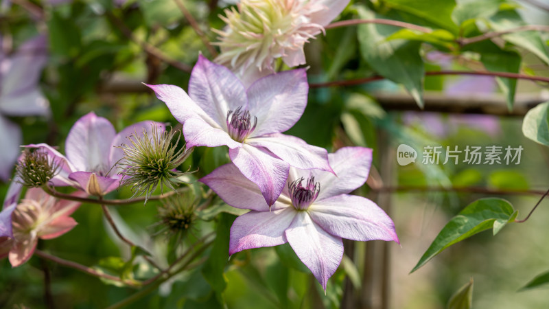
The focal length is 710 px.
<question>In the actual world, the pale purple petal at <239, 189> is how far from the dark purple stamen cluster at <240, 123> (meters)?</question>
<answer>Roughly 0.036 meters in a straight line.</answer>
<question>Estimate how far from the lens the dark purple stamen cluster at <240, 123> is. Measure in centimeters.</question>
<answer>Close to 38.6 centimeters.</answer>
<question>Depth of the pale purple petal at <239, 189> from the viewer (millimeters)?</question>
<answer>It's about 385 millimeters away.</answer>
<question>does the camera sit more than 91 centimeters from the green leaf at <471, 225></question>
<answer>No.</answer>
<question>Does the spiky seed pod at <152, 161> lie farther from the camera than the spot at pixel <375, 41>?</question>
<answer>No.</answer>
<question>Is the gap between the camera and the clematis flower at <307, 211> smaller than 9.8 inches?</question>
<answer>No.</answer>
